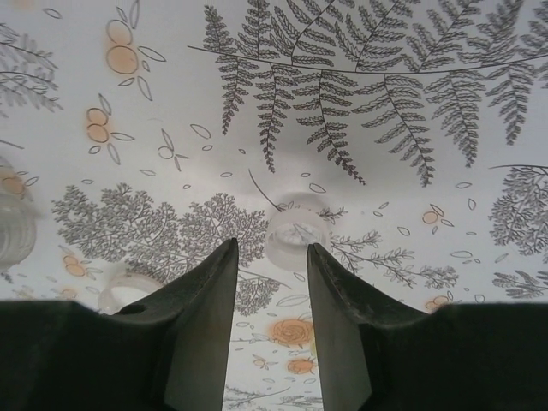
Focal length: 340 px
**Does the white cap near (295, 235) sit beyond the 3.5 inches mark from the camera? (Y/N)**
Y.

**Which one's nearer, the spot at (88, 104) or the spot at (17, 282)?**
The spot at (88, 104).

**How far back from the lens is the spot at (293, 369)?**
9.7 inches.

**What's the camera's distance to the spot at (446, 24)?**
4.8 inches.

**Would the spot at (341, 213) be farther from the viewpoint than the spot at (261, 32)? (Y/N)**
Y.

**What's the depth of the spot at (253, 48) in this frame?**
5.1 inches.

